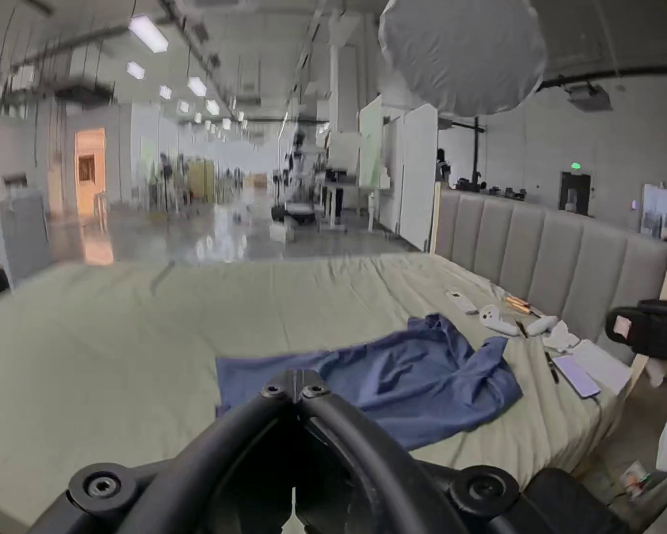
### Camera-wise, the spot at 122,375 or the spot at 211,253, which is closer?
the spot at 122,375

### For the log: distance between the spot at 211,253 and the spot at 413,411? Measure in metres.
2.93 m

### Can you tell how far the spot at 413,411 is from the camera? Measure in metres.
0.44 m

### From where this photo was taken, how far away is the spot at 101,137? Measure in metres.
4.48 m

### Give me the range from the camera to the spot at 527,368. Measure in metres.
0.55 m

